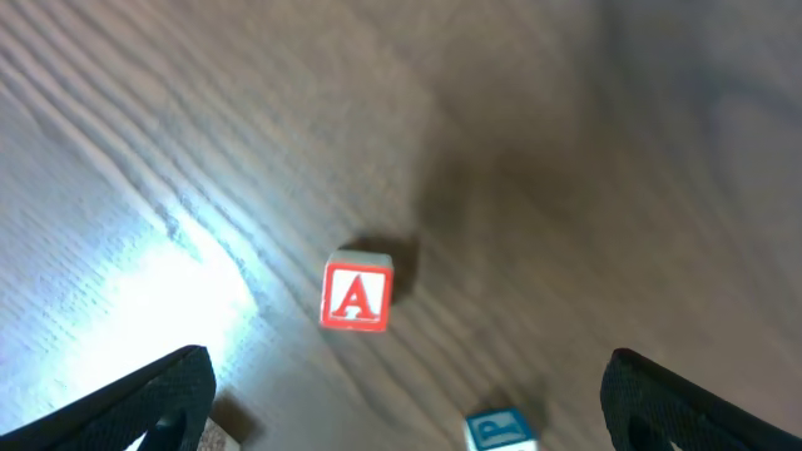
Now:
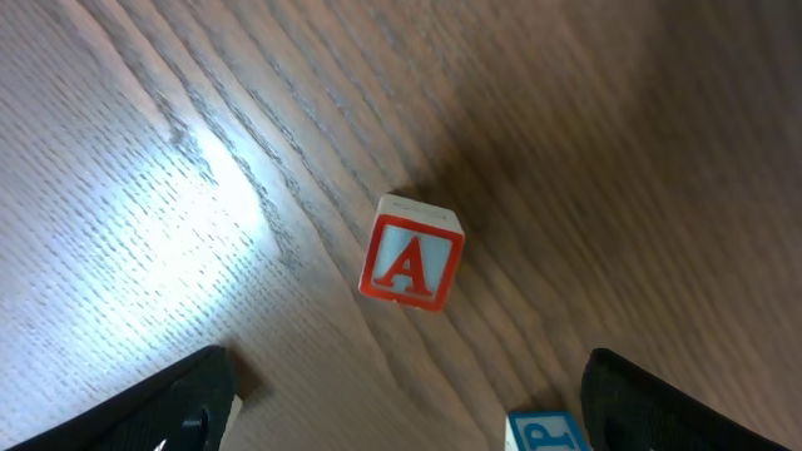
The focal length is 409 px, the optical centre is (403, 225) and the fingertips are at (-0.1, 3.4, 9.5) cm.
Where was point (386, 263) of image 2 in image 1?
[339, 299]
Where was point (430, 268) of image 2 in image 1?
[372, 297]
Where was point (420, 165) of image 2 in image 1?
[359, 226]
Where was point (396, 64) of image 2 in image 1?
[331, 156]
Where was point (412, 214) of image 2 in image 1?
[355, 260]
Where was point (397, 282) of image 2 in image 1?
[349, 312]
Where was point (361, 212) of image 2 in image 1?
[318, 267]
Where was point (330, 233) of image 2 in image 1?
[297, 287]
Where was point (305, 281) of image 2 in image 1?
[281, 329]
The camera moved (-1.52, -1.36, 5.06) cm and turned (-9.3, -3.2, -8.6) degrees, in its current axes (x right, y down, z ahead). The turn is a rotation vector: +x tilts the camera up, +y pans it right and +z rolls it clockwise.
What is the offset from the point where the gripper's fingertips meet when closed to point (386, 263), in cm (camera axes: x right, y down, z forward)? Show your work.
In image 1: (339, 299)
Lens distortion: small
With the camera's turn undone = (339, 299) rotated by (9.3, 3.2, 8.6) degrees = (358, 223)
Shift in y = 223 - 263 = -40 px
Pixels from centre = 223 - 225 = -2 px
Depth = (focal length * move down - pixels from centre * move ahead) / shift = (409 * (-1.36) - (-2) * 5.06) / (-40) = (-556.24 - (-10.12)) / (-40) = -546.12 / (-40) = 13.7 cm
Right of the camera = (x - centre x) * depth / focal length = (386 - 403) * 13.7 / 409 = -0.6 cm
Down from the camera = (y - centre y) * depth / focal length = (263 - 225) * 13.7 / 409 = 1.3 cm
From the fingertips = (right, down, depth) - fingertips = (-0.6, 1.3, 13.7) - (-0.1, 3.4, 9.5) = (-0.5, -2.1, 4.2) cm
Is that point where the fingertips would close? no
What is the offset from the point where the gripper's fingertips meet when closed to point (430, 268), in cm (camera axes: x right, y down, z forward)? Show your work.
In image 1: (372, 297)
Lens distortion: small
With the camera's turn undone = (372, 297) rotated by (9.3, 3.2, 8.6) degrees = (390, 226)
Shift in y = 226 - 268 = -42 px
Pixels from centre = 226 - 225 = 1 px
Depth = (focal length * move down - pixels from centre * move ahead) / shift = (409 * (-1.36) - 1 * 5.06) / (-42) = (-556.24 - 5.06) / (-42) = -561.3 / (-42) = 13.4 cm
Right of the camera = (x - centre x) * depth / focal length = (430 - 403) * 13.4 / 409 = 0.9 cm
Down from the camera = (y - centre y) * depth / focal length = (268 - 225) * 13.4 / 409 = 1.4 cm
From the fingertips = (right, down, depth) - fingertips = (0.9, 1.4, 13.4) - (-0.1, 3.4, 9.5) = (1.0, -2.0, 3.9) cm
Is that point where the fingertips would close? no
